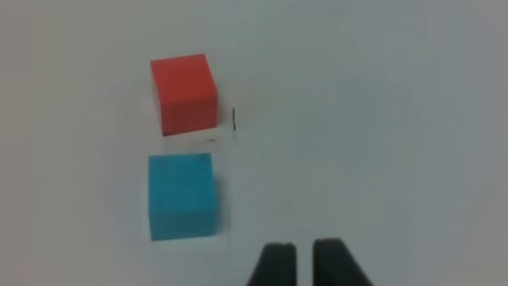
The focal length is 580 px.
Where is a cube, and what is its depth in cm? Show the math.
Pixel: (183, 204)
Endpoints: (179, 156), (184, 237)
Size in pixels = sqrt((184 - 179)**2 + (237 - 156)**2) = 81 px
Physical size ~ 5.2 cm
Depth = focal length * physical size / size in pixels = 580 * 5.2 / 81 = 37.2 cm
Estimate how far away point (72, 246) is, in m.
0.37
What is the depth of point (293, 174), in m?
0.42
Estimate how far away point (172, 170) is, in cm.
36.8
